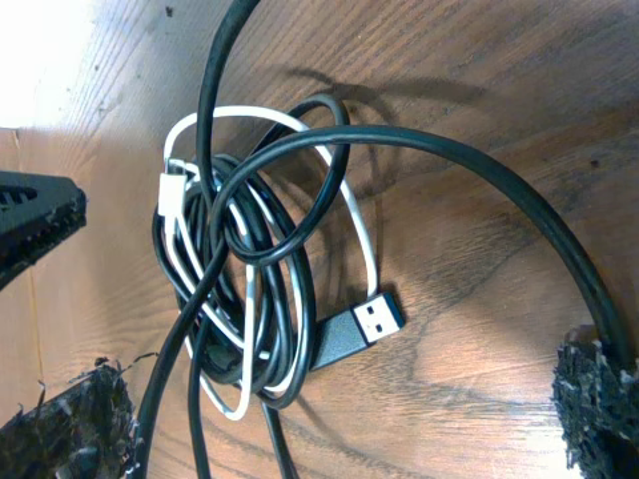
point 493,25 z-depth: 10.6 centimeters.
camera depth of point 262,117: 18.4 centimeters.
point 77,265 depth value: 52.3 centimeters.
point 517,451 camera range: 10.9 centimeters.
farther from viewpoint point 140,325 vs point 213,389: Point 140,325.
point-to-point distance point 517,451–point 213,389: 16.1 centimeters.
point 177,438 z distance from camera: 29.2 centimeters.
